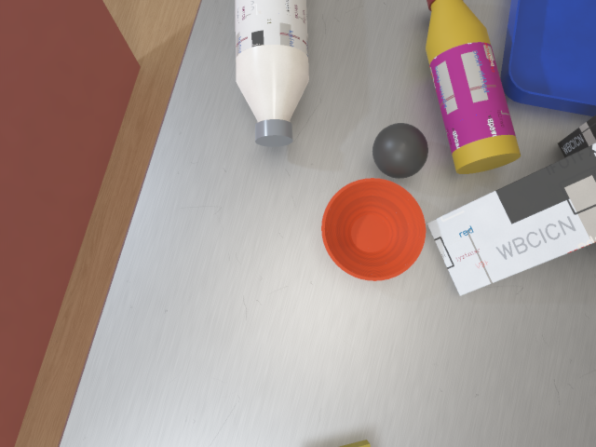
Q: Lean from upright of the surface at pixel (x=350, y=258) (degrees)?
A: 46
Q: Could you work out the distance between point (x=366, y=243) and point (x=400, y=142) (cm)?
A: 8.7
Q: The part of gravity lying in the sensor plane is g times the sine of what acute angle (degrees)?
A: 10
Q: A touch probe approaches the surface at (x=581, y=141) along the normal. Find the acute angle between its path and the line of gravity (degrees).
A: 90
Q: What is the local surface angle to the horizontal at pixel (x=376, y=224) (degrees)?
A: 0
